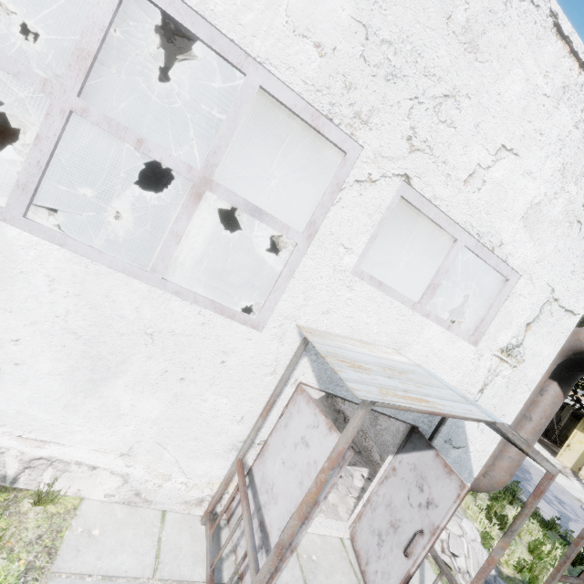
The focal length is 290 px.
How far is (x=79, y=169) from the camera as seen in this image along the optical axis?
915 centimetres

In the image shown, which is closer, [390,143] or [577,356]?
[390,143]

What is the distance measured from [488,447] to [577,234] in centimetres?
400

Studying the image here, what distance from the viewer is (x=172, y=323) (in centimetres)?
327

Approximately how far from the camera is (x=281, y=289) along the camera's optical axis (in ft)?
11.7

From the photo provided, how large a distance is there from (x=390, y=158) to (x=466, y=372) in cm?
361

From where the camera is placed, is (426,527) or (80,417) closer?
(80,417)

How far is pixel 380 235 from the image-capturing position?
11688mm

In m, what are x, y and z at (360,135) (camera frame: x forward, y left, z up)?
(3.33, -0.79, 1.79)

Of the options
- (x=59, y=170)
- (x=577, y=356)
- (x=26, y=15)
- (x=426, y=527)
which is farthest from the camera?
(x=26, y=15)

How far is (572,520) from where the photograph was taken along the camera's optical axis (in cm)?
1185

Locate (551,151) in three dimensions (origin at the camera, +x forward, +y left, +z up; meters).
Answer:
(4.14, -3.68, 1.99)

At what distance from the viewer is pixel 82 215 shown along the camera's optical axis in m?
8.43

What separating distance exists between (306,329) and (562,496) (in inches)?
772

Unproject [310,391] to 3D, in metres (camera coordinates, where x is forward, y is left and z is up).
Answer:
(9.96, -0.64, -3.41)

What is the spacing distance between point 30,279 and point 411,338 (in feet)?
15.0

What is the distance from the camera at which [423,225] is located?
9680 mm

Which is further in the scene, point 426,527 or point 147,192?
point 147,192

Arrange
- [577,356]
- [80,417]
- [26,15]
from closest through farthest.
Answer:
[80,417] < [577,356] < [26,15]

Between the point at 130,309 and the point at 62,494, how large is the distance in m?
2.38

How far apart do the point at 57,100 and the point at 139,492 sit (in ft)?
14.2

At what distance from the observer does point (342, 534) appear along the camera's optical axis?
16.1 feet

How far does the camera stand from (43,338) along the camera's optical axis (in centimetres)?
295
